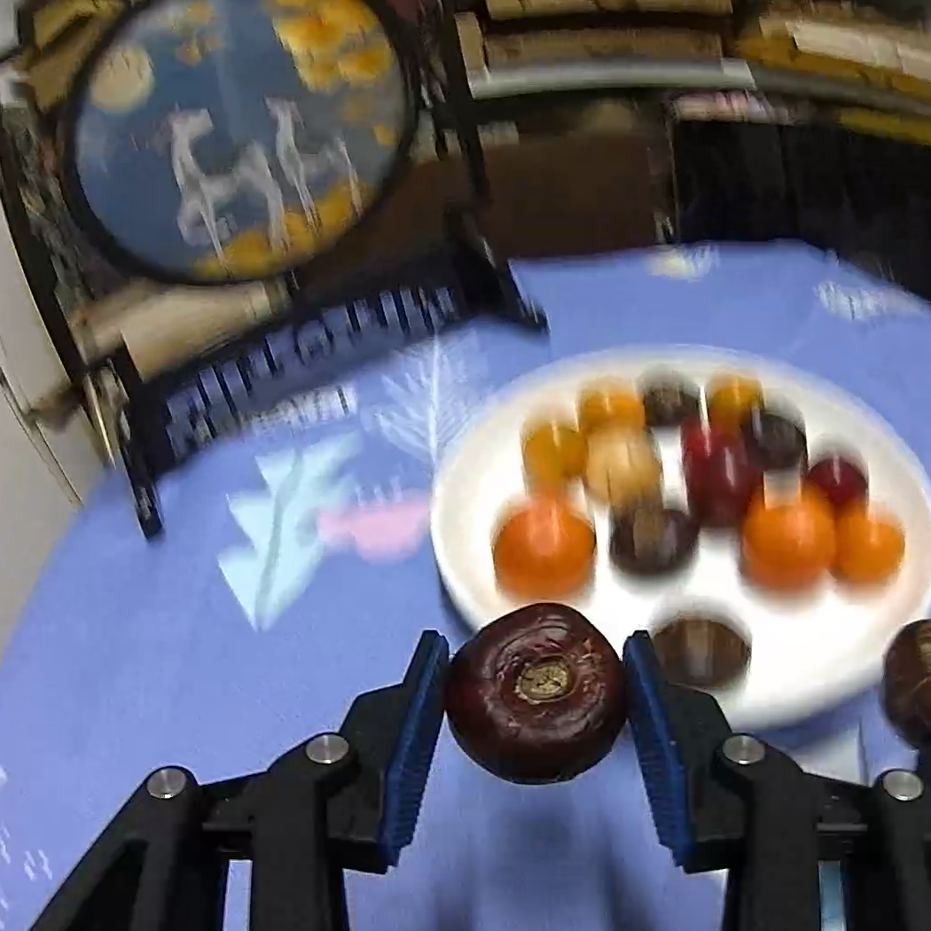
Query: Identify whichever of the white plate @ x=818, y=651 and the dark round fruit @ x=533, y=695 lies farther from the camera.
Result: That's the white plate.
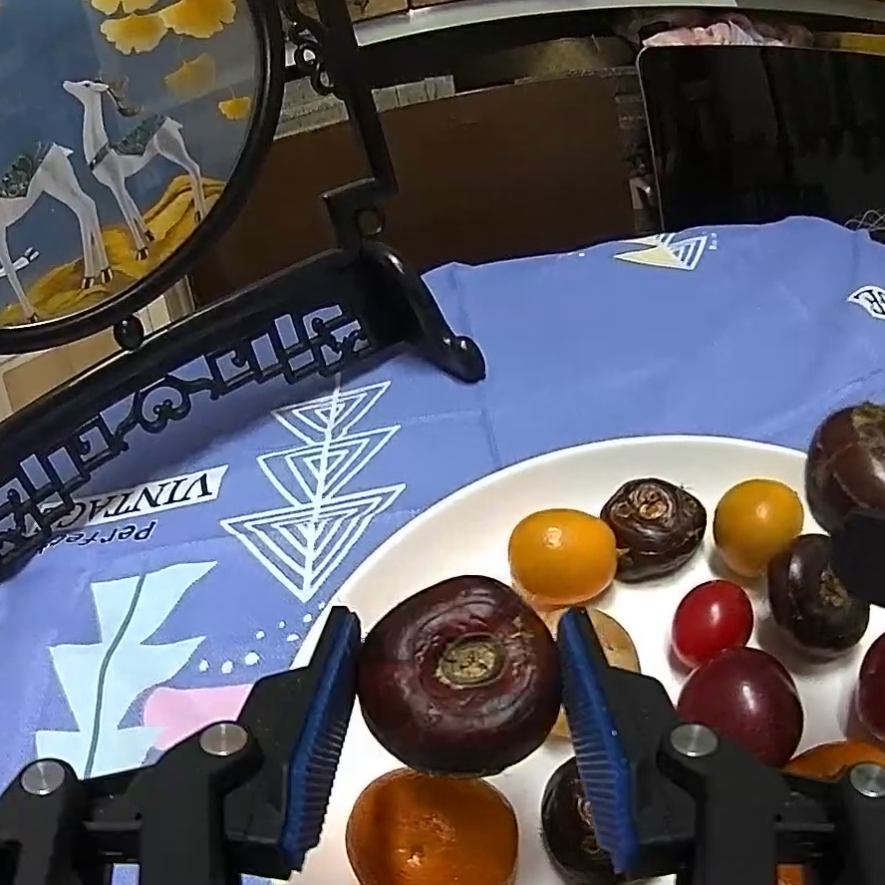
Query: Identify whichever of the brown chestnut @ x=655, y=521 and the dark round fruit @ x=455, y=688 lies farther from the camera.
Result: That's the brown chestnut.
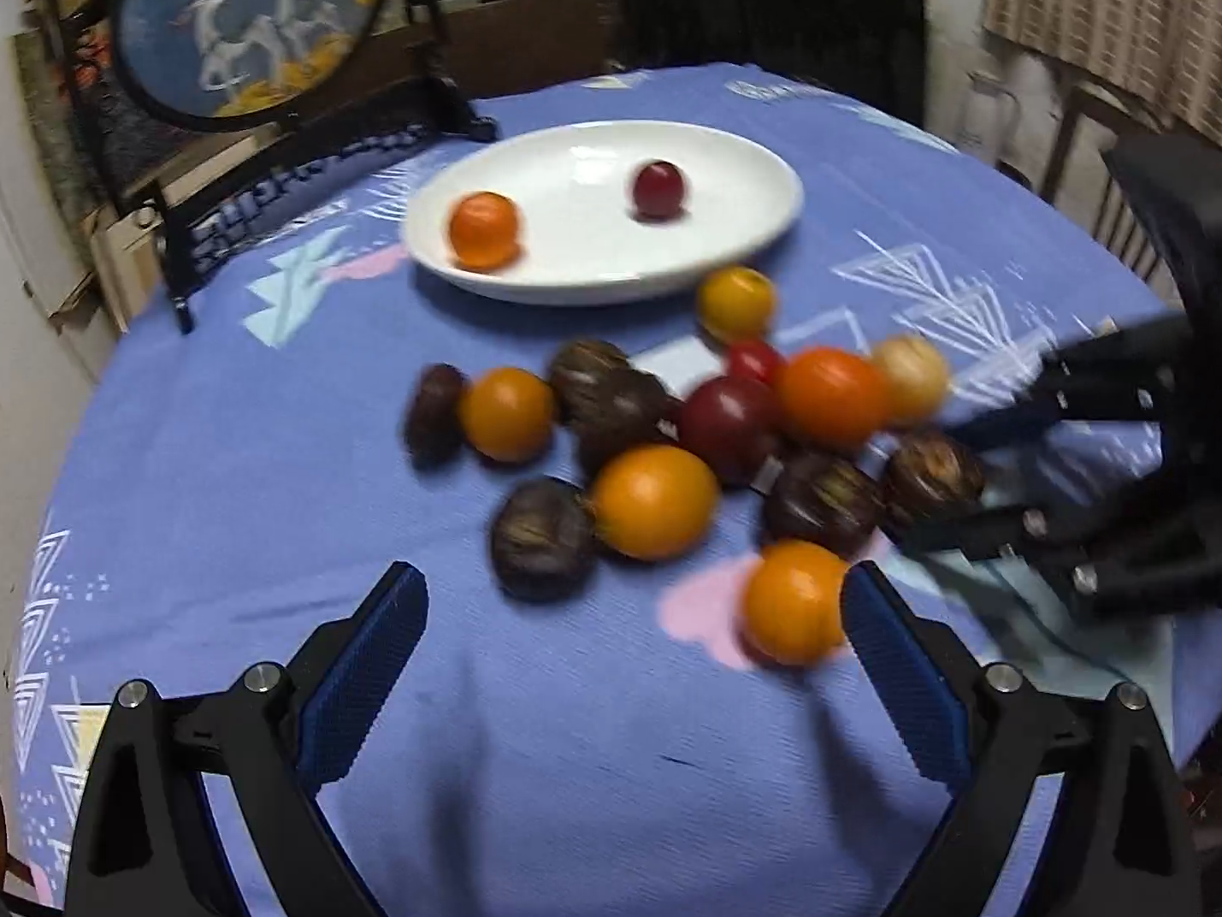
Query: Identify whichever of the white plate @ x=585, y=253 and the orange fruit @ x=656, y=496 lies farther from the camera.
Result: That's the white plate.
